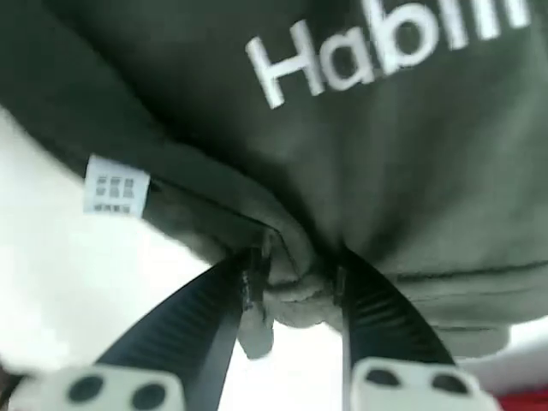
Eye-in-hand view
Out of the point at (98,244) and the point at (402,336), closest to the camera is the point at (402,336).
The real-world distance between the point at (171,151) and the point at (56,250) is approximately 93 mm.
In this photo, of the point at (86,239) and the point at (425,276), the one closer to the camera is the point at (425,276).
The 3D distance between the point at (425,276) and the point at (98,244) comes to 138 mm.
Seen from the camera, the point at (378,350) lies at a depth of 86 mm.
